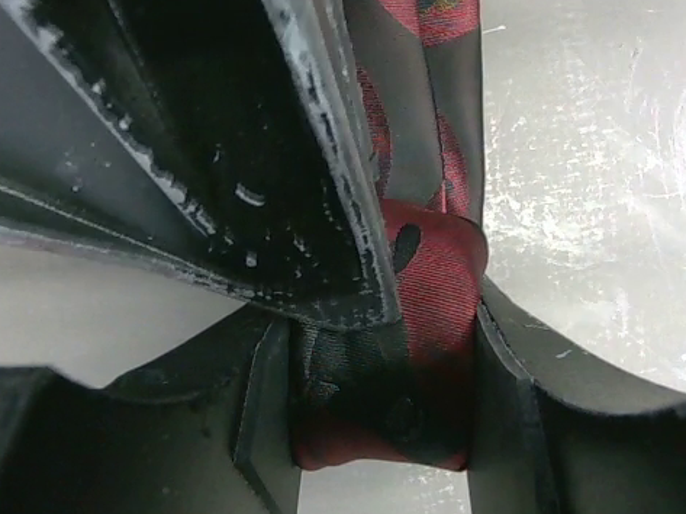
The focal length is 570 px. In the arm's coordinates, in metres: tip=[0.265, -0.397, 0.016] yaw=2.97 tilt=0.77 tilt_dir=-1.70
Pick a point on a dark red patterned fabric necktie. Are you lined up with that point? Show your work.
Dark red patterned fabric necktie: at (383, 394)
Spot straight below the gripper: (383, 272)
Error right in the image ≈ 0.002 m
Error up in the image ≈ -0.010 m
Image right, in the arm's axes = (cos(yaw), sin(yaw)) = (cos(2.97), sin(2.97)) = (-0.985, 0.171)
Image up, in the arm's axes = (-sin(yaw), cos(yaw)) = (-0.171, -0.985)
Move = error right × image right + error up × image up = 0.002 × (-0.985, 0.171) + (-0.010) × (-0.171, -0.985) = (0.000, 0.010) m
Goal = tip + move = (0.265, -0.397) + (0.000, 0.010) = (0.265, -0.387) m
Length of the move = √(0.000² + 0.010²) = 0.010 m
Lined up (within 0.02 m)? 0.010 < 0.02, so yes
